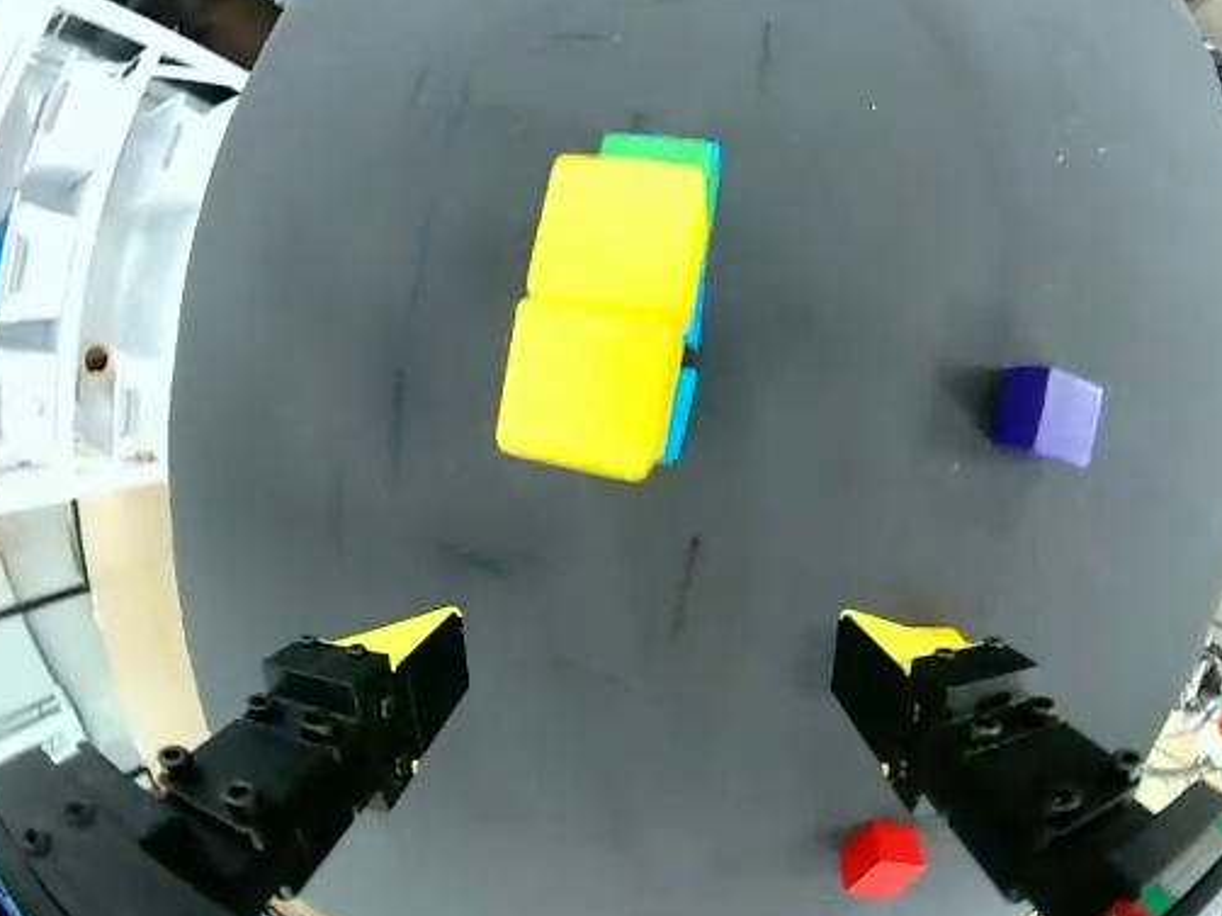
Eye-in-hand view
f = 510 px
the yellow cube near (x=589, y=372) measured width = 3.3 centimeters
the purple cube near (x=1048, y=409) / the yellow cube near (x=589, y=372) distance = 14.9 centimeters
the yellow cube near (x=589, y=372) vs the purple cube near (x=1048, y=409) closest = The yellow cube
